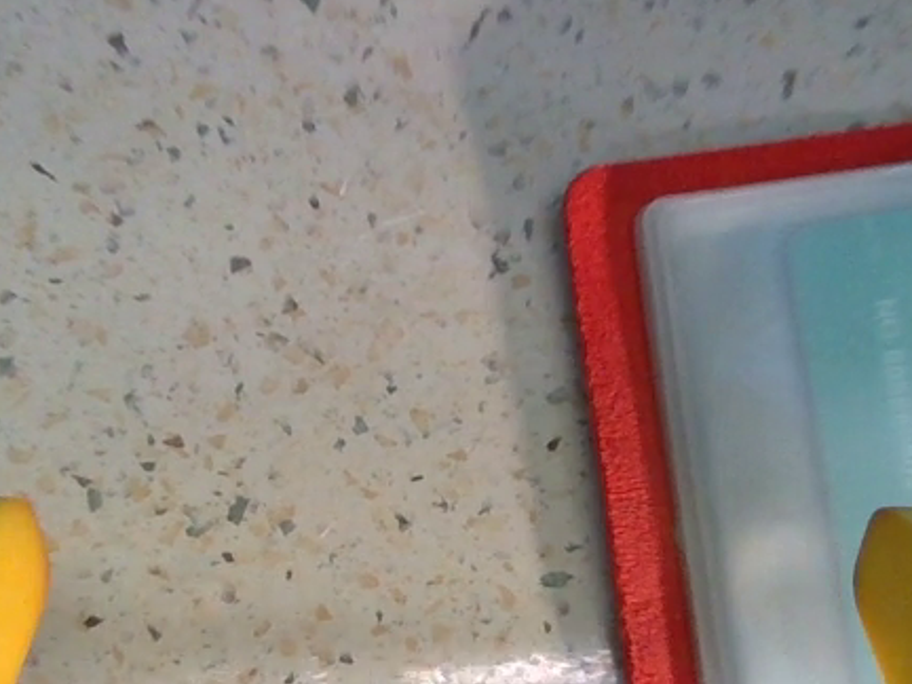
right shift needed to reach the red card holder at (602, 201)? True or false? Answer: True.
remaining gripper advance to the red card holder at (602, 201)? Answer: Looks like 4.3 centimeters.
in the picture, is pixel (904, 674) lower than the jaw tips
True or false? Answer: True.
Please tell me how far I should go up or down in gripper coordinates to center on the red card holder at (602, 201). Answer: Move 2.4 centimeters up.
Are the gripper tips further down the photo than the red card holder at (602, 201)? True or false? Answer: True.
